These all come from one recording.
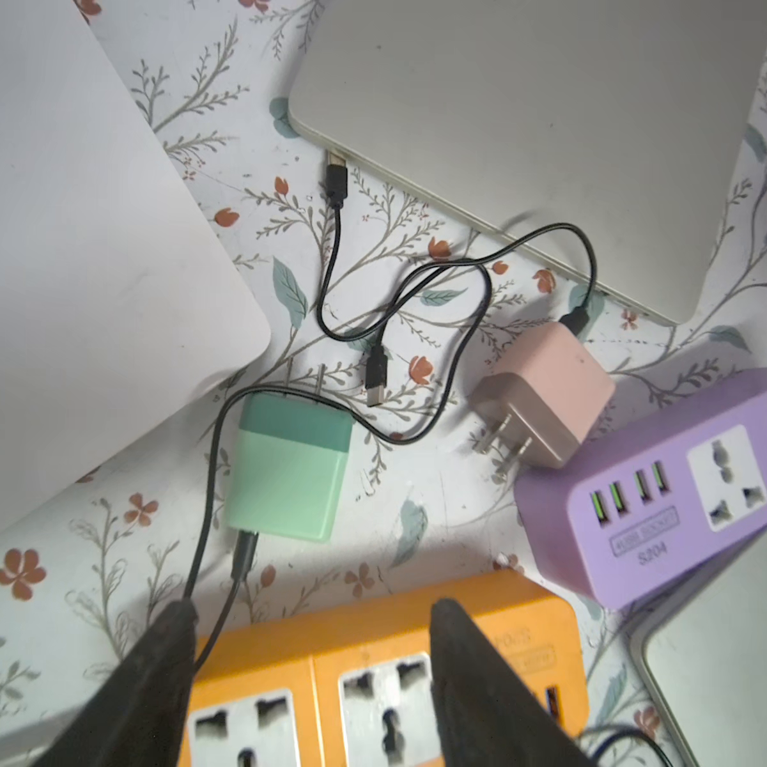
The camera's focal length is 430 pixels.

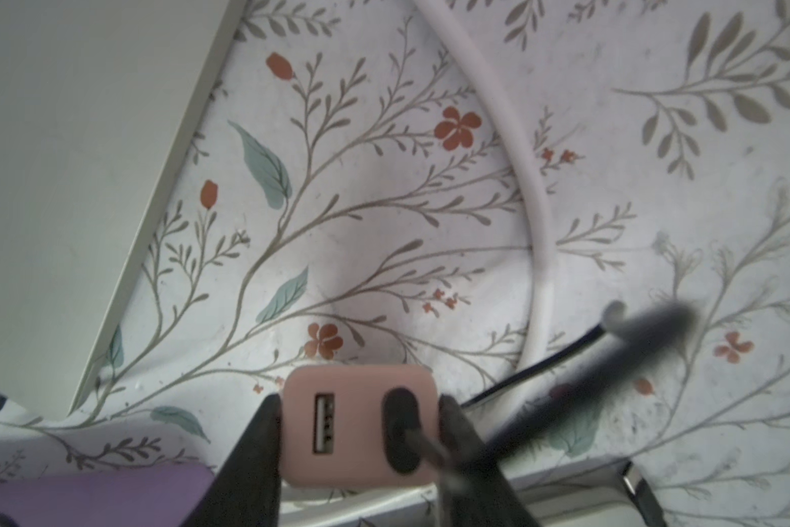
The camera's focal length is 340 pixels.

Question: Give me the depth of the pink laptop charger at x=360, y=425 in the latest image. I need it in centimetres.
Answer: 8.2 cm

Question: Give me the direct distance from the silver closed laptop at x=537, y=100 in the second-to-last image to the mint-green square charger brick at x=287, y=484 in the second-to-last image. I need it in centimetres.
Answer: 18.4 cm

